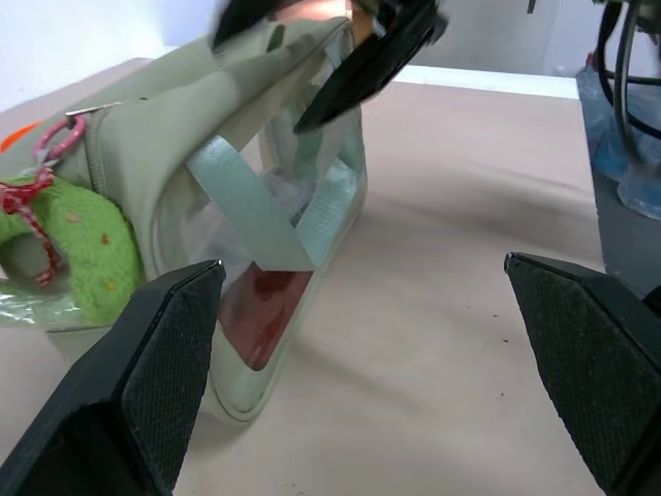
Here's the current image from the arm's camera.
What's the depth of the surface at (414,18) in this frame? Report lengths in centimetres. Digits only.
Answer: 19.7
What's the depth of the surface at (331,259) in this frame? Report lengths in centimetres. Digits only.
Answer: 31.2
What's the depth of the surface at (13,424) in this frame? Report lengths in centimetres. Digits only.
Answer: 22.3
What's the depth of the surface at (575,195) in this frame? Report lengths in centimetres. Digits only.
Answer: 37.2
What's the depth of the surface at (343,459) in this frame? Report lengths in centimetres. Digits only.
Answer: 20.2
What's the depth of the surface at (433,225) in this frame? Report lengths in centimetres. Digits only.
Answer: 34.1
